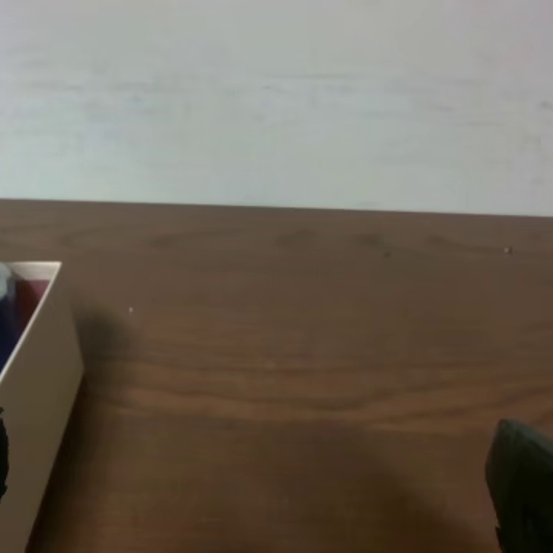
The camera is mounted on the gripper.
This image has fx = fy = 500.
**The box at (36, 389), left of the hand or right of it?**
left

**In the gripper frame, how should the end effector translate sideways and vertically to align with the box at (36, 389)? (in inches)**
left by 4.3 inches, then down by 3.6 inches

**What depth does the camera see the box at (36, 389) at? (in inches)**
10.2 inches

